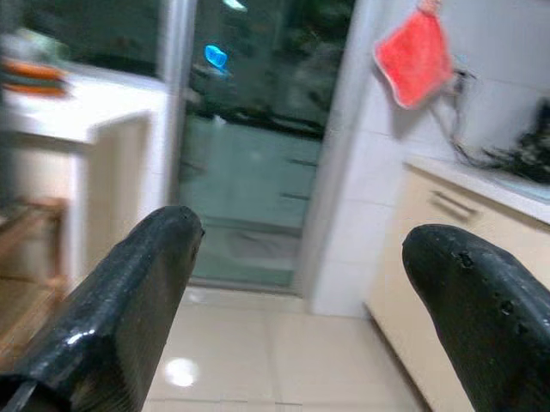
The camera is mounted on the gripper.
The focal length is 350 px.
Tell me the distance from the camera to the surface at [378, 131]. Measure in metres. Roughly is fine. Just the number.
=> 1.25
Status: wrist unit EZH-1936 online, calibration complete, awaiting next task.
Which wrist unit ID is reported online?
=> The wrist unit reported online is EZH-1936.
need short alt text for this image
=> Gripper view of a tiled room with a glass door
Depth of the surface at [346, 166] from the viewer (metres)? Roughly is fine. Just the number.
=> 1.28
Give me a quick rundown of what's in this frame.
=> Two black gripper fingers frame a blurry, tiled kitchen-like room with pale cabinets, a glass door and a red cloth hanging on the wall.
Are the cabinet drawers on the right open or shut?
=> Shut
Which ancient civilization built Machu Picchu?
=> The Inca
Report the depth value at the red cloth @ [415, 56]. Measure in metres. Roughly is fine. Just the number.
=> 1.11
